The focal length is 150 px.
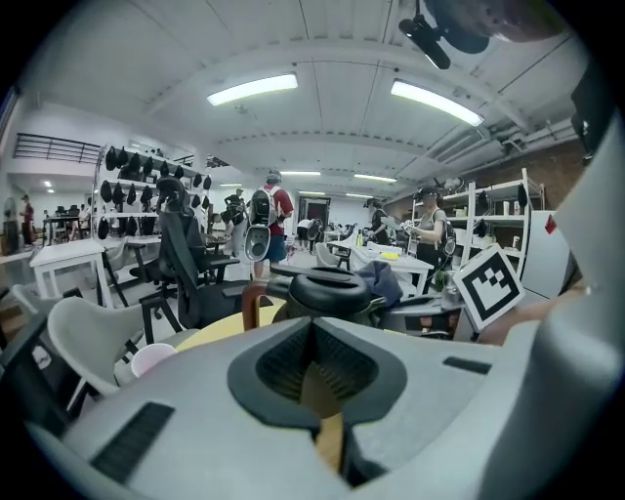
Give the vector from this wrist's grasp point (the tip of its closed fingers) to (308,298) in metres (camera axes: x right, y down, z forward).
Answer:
(-0.010, -0.004, 0.026)

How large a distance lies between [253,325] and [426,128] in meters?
3.404

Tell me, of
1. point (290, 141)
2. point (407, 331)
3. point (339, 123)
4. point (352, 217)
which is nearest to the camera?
point (407, 331)

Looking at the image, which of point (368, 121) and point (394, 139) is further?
point (394, 139)

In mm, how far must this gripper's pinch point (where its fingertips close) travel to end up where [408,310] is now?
134

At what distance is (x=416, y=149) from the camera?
2.402 meters

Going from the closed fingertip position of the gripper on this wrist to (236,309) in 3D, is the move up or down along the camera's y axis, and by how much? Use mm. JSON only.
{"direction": "down", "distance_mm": 286}

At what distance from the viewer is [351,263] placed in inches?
69.66

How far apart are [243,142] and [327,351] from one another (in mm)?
4124

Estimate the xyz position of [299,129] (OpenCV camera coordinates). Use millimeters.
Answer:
(-225, -2379, 2548)

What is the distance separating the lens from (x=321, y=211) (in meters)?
5.852

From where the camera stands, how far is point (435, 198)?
1202 mm

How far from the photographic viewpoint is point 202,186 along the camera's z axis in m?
2.443

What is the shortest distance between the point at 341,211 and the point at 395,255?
15.697ft

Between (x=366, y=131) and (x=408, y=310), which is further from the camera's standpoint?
(x=366, y=131)

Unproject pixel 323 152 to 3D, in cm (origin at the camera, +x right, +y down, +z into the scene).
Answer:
(35.0, -245.2, 349.9)

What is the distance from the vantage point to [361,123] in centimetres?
213.7

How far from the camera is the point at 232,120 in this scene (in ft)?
7.063

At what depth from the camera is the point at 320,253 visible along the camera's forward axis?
154.0 centimetres

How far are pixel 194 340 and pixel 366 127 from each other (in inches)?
133.70

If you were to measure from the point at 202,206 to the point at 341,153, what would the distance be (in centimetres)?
348.5

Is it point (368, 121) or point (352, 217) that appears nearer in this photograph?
point (368, 121)

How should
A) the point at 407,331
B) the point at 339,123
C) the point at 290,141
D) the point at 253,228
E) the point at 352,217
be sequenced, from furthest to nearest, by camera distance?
the point at 352,217, the point at 290,141, the point at 339,123, the point at 253,228, the point at 407,331

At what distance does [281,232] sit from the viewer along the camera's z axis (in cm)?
195.0

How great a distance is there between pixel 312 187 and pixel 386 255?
4972 mm

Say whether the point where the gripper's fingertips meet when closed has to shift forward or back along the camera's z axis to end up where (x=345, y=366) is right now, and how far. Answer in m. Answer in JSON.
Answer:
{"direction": "back", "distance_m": 0.032}

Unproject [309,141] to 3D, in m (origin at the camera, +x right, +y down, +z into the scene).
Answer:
(-0.027, -2.192, 2.705)
